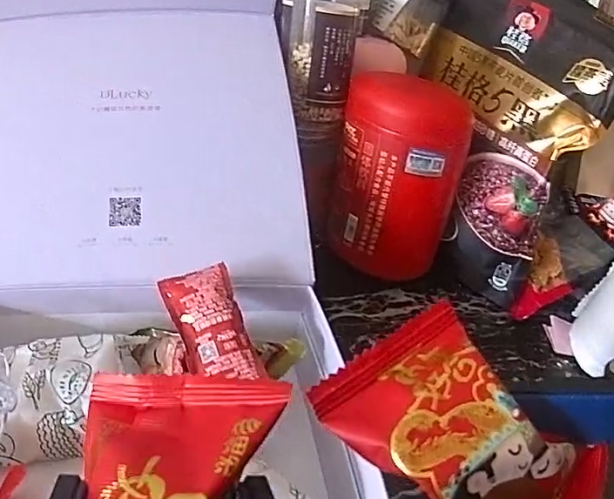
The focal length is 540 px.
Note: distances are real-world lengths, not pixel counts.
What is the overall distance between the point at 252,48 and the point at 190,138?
0.098 meters

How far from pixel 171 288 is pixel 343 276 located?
0.196m

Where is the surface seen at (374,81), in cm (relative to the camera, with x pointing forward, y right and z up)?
(39.3, 5.6, 12.7)

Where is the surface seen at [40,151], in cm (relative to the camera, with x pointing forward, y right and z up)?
(30.4, -16.2, 6.7)

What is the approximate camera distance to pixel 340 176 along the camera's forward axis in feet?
1.387

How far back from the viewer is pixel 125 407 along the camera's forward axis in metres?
0.113

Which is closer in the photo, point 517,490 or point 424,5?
point 517,490

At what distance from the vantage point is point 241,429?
110 mm

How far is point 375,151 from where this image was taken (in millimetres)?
391

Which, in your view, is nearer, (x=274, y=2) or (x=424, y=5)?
(x=274, y=2)

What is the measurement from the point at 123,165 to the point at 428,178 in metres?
0.216

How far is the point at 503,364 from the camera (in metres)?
0.390

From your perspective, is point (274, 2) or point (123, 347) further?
point (274, 2)

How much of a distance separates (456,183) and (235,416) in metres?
0.344

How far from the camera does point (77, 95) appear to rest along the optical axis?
12.85 inches

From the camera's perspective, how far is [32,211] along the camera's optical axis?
0.288 metres

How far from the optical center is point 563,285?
42.5 centimetres

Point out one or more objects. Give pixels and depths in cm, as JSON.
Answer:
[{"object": "red canister", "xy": [402, 172], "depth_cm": 38.9}, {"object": "small red sachet", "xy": [211, 320], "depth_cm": 26.5}, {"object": "open white box", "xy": [367, 486], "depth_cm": 22.4}, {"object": "box lid", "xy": [128, 138], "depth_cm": 32.3}]
